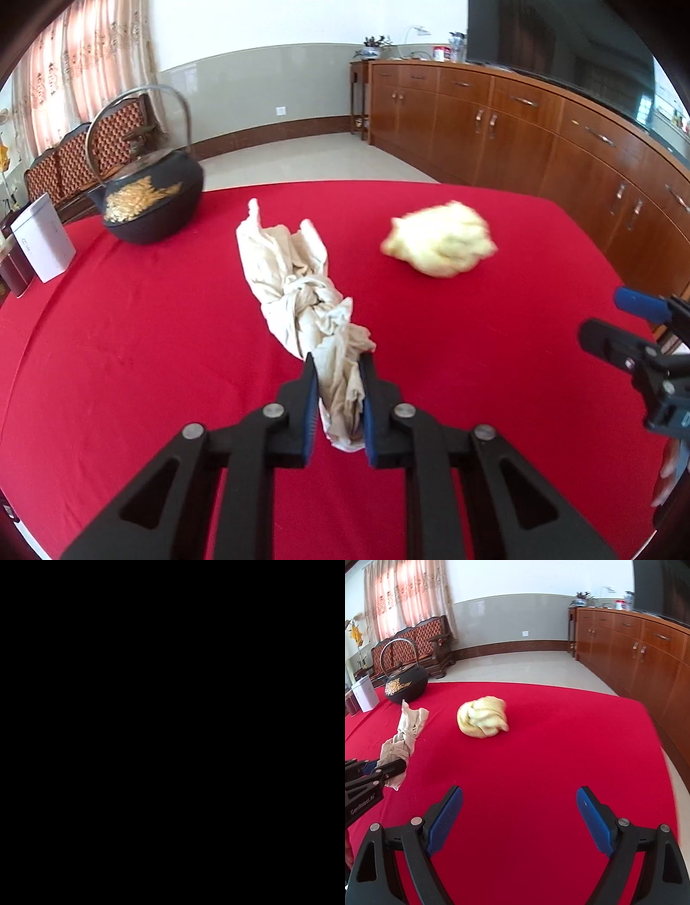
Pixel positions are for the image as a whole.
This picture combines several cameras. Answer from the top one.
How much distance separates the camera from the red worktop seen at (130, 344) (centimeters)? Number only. 16.2
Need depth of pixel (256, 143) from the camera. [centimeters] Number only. 207.5
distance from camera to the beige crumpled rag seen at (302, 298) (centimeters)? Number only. 12.6
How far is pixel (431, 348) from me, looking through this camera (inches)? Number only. 6.4
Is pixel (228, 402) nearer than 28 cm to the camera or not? Yes.
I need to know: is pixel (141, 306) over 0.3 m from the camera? No.
